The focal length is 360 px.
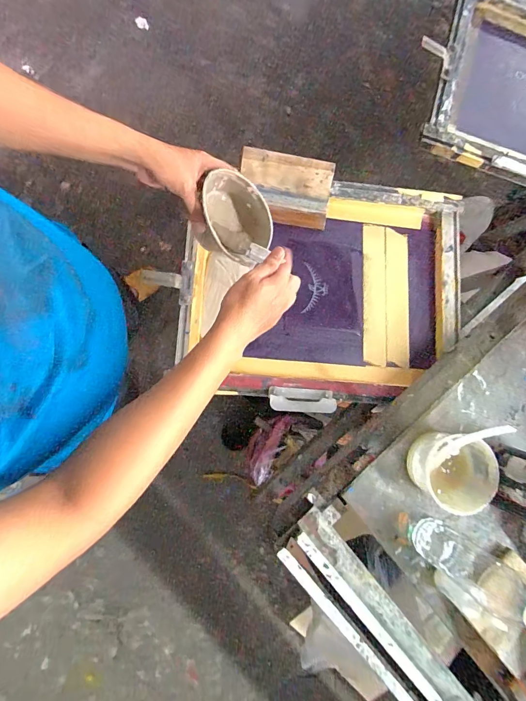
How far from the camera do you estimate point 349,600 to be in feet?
1.717

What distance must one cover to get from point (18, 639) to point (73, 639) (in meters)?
0.171

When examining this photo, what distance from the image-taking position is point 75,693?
1.195 m

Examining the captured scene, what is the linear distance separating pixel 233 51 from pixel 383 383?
139.5 centimetres

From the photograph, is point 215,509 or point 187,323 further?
point 215,509

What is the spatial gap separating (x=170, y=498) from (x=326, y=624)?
653mm

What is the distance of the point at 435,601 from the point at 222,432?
0.790 m

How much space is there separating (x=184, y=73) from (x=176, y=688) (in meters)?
2.251

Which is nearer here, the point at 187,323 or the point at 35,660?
the point at 187,323

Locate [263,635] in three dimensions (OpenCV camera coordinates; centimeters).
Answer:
(0.1, 101.9, 127.7)

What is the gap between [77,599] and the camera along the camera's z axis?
122.5 centimetres

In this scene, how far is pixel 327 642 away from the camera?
817 mm

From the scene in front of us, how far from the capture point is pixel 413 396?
0.645 metres

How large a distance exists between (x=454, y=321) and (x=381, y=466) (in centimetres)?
34.4

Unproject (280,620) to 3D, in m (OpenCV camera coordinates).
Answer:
(0.062, 0.974, 1.288)

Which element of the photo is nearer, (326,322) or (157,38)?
(326,322)

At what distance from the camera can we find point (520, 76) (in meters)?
0.783

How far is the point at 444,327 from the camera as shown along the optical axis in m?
0.711

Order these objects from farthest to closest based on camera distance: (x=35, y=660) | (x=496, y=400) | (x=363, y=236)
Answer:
1. (x=35, y=660)
2. (x=363, y=236)
3. (x=496, y=400)

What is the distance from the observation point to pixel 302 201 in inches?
27.36

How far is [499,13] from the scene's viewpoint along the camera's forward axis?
31.59 inches

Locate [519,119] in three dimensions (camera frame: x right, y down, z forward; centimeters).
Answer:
(57.8, -52.1, 80.5)

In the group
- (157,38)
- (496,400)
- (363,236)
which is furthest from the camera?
(157,38)
